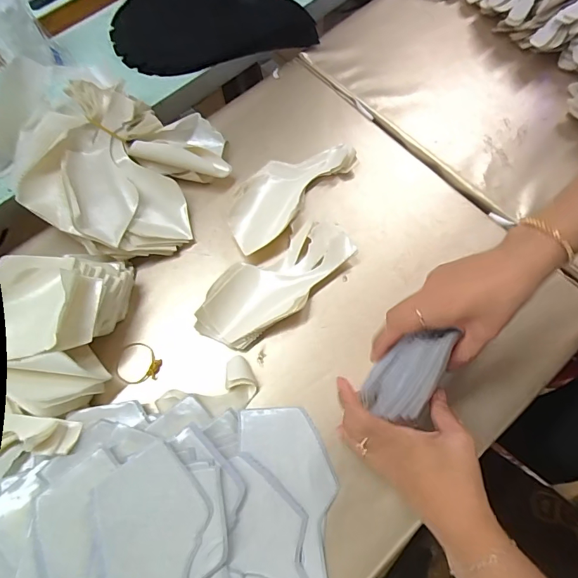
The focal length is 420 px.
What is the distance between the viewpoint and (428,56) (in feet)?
1.972

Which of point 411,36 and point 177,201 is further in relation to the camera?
point 411,36

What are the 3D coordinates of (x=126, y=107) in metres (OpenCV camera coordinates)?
(-0.190, -0.212, 0.491)

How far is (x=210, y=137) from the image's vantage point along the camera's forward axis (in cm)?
52.3

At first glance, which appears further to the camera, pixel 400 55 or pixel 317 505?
pixel 400 55

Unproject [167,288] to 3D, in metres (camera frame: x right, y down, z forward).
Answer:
(-0.141, 0.000, 0.488)

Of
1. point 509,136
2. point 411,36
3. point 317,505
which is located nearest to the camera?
point 317,505

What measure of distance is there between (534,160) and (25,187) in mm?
606

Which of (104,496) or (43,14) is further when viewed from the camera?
(43,14)

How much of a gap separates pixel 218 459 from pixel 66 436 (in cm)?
13.5

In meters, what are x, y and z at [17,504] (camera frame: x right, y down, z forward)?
(-0.227, 0.180, 0.351)

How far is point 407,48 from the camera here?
0.598 meters

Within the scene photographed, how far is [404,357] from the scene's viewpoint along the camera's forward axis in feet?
1.191

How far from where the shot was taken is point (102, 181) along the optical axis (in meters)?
0.468

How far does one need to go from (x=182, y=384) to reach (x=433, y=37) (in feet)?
1.949

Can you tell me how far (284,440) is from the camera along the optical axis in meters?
0.421

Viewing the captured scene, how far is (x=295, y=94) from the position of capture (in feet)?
1.918

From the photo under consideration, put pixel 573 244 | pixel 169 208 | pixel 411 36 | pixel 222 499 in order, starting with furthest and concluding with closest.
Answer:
pixel 411 36
pixel 169 208
pixel 222 499
pixel 573 244

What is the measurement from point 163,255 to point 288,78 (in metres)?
0.311

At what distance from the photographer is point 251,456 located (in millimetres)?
404

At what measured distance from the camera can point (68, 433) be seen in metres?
0.373

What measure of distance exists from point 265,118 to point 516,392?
457 mm

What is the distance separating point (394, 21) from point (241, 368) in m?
0.552
